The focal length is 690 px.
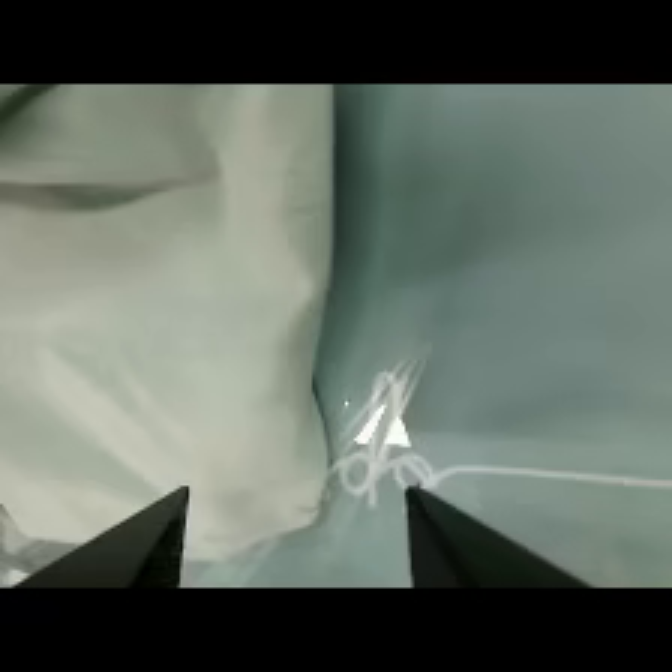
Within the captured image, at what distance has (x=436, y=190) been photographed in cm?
15.0

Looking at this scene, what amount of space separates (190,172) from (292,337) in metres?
0.051

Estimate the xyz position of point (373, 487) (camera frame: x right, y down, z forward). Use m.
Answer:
(0.026, 0.036, 0.215)

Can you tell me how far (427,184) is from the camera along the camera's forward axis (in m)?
0.151

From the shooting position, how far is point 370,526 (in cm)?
22.6

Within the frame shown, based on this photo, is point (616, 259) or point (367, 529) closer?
point (616, 259)

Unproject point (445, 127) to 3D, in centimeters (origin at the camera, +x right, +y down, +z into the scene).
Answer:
(3.2, -5.1, 14.2)

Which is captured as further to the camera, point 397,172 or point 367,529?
point 367,529

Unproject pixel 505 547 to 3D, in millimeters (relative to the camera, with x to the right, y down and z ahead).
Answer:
(47, 38, 150)

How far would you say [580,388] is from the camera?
15.8cm

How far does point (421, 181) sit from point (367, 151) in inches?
0.55

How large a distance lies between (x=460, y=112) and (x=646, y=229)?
4.3 centimetres

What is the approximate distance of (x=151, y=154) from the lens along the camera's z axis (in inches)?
7.15

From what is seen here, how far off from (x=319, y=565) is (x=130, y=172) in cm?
15.3

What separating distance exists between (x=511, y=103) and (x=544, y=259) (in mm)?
33

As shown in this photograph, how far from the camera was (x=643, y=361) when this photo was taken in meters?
0.147

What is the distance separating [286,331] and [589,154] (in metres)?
0.088

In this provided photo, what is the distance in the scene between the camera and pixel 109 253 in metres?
0.213

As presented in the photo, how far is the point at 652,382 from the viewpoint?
0.149m

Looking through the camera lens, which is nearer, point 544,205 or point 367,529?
point 544,205

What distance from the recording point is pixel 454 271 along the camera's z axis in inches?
6.26
